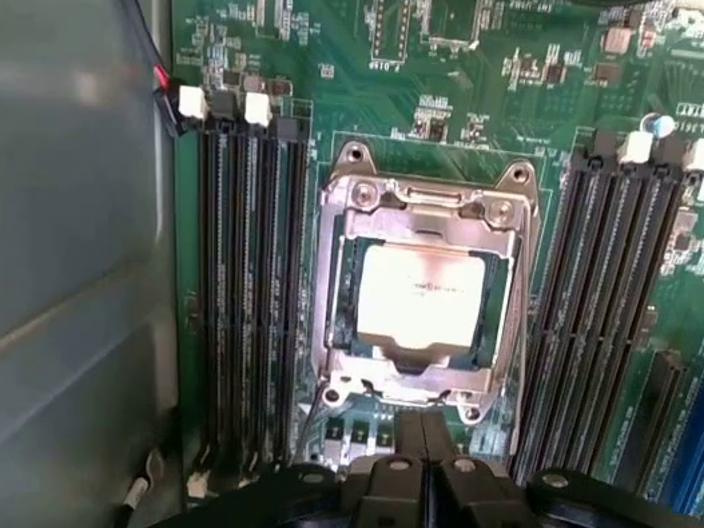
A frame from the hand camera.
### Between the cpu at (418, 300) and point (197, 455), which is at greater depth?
point (197, 455)

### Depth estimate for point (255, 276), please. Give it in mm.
196

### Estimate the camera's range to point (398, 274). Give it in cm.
18.4

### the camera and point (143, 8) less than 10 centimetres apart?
no

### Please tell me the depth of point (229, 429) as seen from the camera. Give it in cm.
22.0

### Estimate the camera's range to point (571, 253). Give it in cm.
18.0

